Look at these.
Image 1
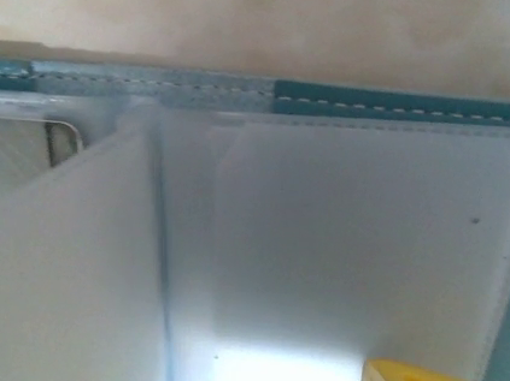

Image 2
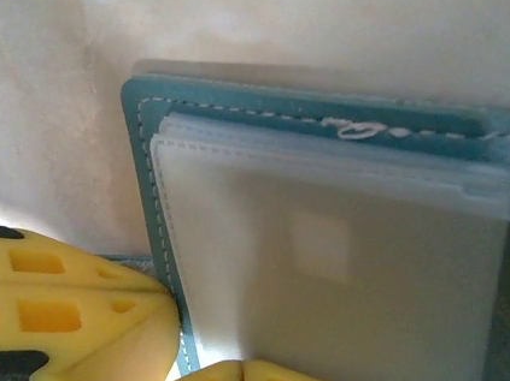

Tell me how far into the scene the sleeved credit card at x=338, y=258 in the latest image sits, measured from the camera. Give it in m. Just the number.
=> 0.068
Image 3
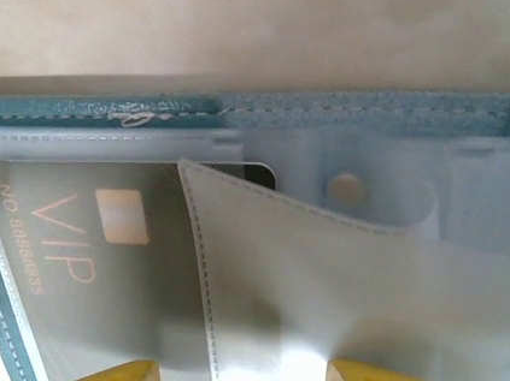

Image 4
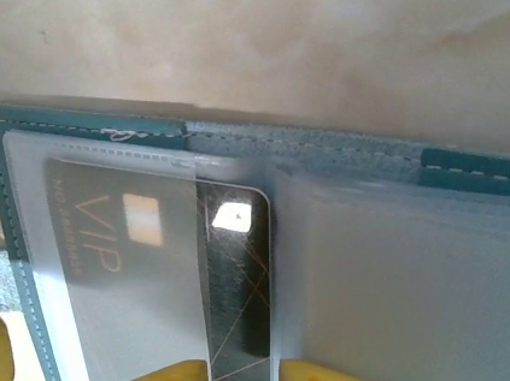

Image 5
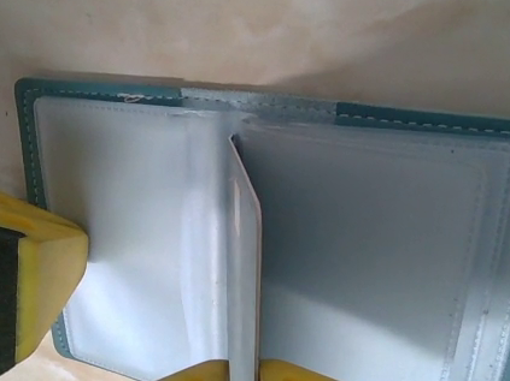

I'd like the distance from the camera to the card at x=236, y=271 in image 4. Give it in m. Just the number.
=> 0.093
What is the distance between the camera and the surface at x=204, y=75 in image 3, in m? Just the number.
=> 0.078
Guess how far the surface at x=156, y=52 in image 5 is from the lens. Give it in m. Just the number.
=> 0.128
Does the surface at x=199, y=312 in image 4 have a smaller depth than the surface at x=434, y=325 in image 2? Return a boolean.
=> false
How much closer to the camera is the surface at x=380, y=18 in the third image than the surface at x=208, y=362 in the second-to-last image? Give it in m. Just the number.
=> 0.035
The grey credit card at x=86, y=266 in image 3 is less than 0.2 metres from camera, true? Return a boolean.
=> true
